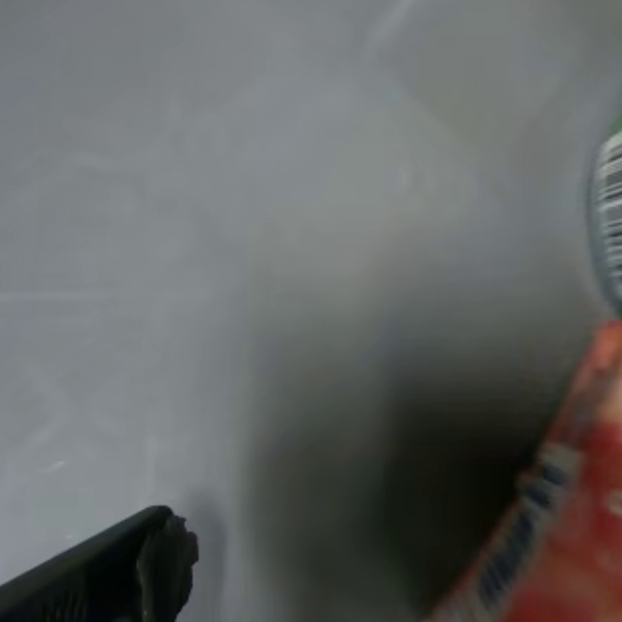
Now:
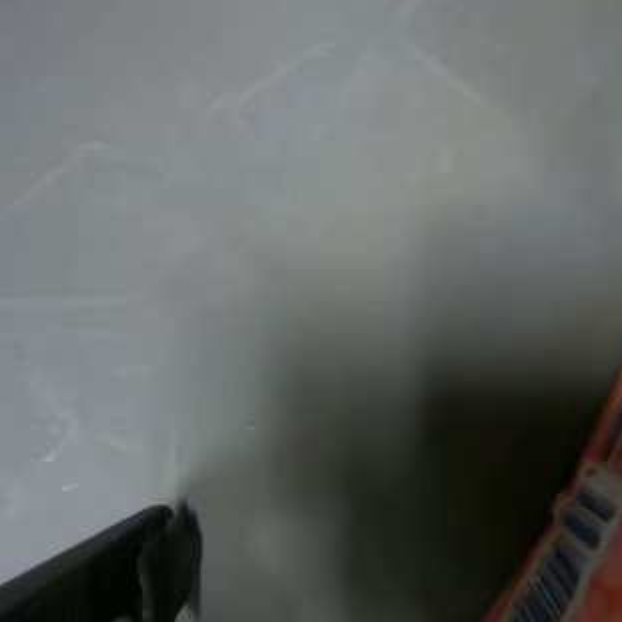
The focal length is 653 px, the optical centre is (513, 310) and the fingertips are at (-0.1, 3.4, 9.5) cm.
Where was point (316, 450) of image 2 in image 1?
[294, 445]
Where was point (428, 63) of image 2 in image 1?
[393, 88]
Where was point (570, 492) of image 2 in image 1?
[531, 470]
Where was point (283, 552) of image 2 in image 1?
[265, 541]
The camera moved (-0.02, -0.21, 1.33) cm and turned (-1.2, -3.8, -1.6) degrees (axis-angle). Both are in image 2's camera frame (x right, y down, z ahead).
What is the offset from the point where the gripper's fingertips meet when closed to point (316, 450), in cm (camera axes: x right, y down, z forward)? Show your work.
Same point in image 1: (294, 445)
Lens distortion: small
Without the rotation = (294, 445) rotated by (1.2, 3.8, 1.6) degrees = (339, 423)
Disparity in y = 423 - 450 = -27 px
Pixels from centre = 423 - 310 = 113 px
Depth = (focal length · move down - pixels from centre · move ahead) / disparity = (653 · (-0.21) - 113 · 1.33) / (-27) = (-137.13 - 150.29) / (-27) = -287.42 / (-27) = 10.6 cm
Right of the camera = (x - centre x) · depth / focal length = (316 - 513) · 10.6 / 653 = -3.2 cm
Down from the camera = (y - centre y) · depth / focal length = (450 - 310) · 10.6 / 653 = 2.3 cm
Offset = (right, down, depth) - fingertips = (-3.2, 2.3, 10.6) - (-0.1, 3.4, 9.5) = (-3.1, -1.1, 1.1) cm
Between the fingers? maybe
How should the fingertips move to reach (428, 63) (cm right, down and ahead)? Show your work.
Same point in image 1: (393, 88)
Lens distortion: too large to triangulate
Estimated depth ≈ 10.4 cm
Right of the camera = (x - centre x) · depth / focal length = (428 - 513) · 10.4 / 653 = -1.4 cm
Down from the camera = (y - centre y) · depth / focal length = (63 - 310) · 10.4 / 653 = -3.9 cm
Offset = (right, down, depth) - fingertips = (-1.4, -3.9, 10.4) - (-0.1, 3.4, 9.5) = (-1.3, -7.3, 0.9) cm
Between the fingers? no
